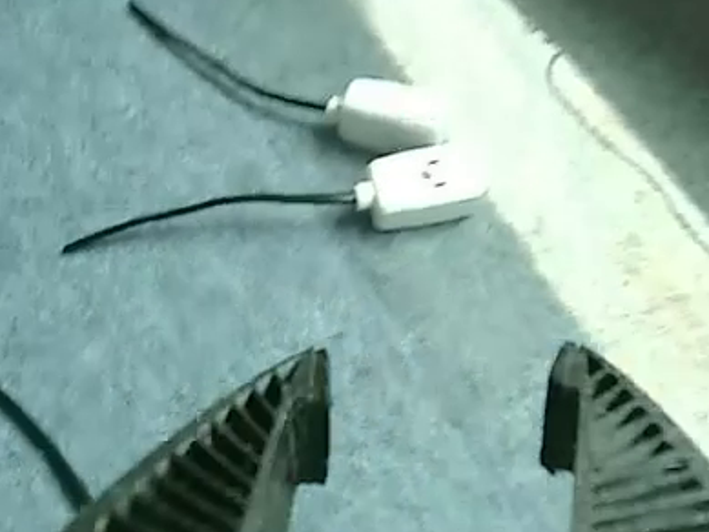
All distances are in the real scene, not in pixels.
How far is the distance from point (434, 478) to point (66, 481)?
14.0cm

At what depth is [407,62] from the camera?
396mm

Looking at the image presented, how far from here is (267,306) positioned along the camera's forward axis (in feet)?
1.151

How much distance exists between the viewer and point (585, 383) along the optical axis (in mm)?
114

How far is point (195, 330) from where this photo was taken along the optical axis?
1.140 ft

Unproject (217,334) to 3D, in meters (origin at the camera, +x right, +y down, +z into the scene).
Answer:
(-0.056, 0.028, 0.347)

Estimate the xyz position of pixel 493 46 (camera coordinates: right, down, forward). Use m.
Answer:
(0.069, -0.109, 0.401)

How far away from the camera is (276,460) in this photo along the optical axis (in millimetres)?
107

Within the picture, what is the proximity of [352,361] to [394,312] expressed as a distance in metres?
0.027

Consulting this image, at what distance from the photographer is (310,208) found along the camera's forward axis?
366 millimetres

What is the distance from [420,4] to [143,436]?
24.4cm

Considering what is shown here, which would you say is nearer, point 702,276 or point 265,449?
point 265,449

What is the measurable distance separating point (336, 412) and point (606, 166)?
0.167m

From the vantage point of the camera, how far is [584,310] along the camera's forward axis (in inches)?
13.77

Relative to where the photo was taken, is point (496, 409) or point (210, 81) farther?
point (210, 81)

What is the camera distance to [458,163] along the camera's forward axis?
1.159 feet

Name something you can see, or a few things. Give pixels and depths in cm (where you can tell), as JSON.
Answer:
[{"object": "black cord", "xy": [10, 410]}, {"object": "socket", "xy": [425, 186], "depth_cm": 35.0}]

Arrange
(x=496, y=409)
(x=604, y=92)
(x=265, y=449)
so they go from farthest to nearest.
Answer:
(x=604, y=92) → (x=496, y=409) → (x=265, y=449)
